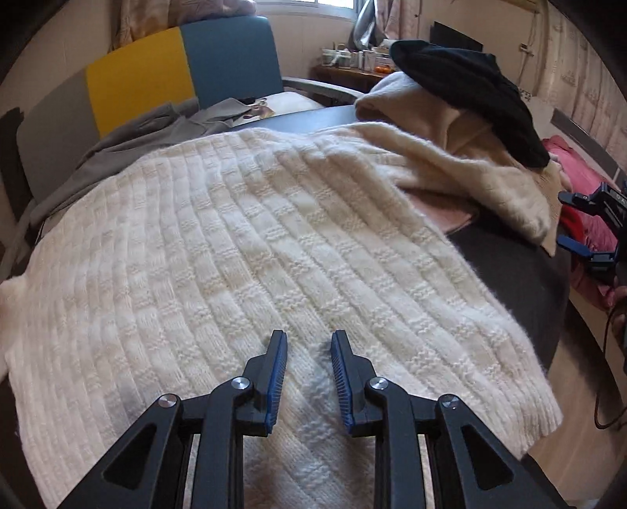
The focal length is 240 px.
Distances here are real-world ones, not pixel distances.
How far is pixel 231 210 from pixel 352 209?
10.1 cm

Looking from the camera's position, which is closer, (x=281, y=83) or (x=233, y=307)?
(x=233, y=307)

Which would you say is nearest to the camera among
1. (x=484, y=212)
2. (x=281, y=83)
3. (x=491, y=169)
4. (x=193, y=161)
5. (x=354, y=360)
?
(x=354, y=360)

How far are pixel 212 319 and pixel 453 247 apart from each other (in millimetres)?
178

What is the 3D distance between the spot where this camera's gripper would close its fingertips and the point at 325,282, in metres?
0.036

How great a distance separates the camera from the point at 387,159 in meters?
0.203

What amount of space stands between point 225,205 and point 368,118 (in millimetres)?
263

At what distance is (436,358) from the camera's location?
0.385 feet

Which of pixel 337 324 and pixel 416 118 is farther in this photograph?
pixel 416 118

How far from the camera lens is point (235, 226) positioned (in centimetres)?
18.2

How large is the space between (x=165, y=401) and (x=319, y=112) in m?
0.496

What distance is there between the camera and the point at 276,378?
0.296ft

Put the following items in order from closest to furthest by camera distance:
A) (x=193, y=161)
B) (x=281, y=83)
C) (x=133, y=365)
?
(x=133, y=365), (x=193, y=161), (x=281, y=83)

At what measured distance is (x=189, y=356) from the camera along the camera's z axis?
125mm

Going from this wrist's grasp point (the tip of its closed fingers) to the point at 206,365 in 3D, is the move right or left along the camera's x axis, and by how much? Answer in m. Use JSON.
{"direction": "left", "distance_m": 0.058}

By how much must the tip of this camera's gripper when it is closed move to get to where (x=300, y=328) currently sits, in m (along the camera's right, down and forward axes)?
(-0.004, -0.002, 0.005)

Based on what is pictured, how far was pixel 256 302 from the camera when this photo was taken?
14.6cm

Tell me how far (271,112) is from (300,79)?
1.147 feet

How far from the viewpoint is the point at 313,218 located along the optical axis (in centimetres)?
18.2

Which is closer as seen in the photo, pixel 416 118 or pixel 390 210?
pixel 390 210

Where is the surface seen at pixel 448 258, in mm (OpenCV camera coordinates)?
(102, -10, 154)

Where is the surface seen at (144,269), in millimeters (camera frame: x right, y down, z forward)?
(-134, -2, 163)

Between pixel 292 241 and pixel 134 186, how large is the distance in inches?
8.87

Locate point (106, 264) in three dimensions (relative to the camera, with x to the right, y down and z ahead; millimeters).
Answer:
(-187, -8, 165)

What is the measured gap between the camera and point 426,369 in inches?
4.52

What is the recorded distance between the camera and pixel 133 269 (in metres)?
0.163

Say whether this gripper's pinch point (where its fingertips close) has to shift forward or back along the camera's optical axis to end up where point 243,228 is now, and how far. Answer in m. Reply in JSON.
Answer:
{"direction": "forward", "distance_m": 0.049}
